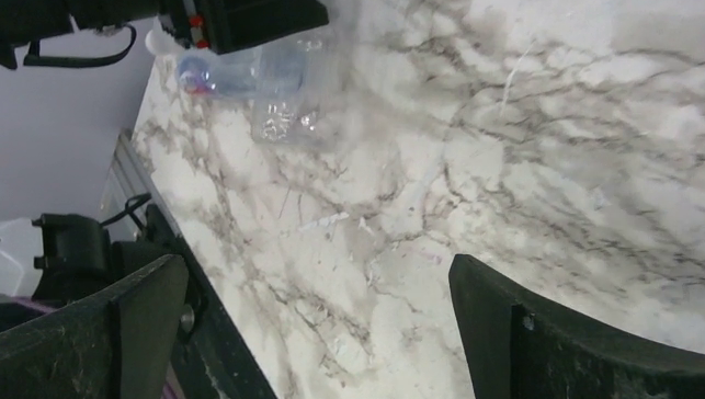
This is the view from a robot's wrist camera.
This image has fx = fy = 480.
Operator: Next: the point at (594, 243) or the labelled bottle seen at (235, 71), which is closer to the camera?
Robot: the point at (594, 243)
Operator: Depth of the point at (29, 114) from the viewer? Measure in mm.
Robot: I'd estimate 651 mm.
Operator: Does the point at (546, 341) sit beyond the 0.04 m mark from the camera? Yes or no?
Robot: yes
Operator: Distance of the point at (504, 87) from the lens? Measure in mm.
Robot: That's 274 mm.
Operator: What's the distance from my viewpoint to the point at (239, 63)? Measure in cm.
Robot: That's 44.3 cm.
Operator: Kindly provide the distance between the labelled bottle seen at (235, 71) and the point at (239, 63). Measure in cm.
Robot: Straight line: 1.1 cm.
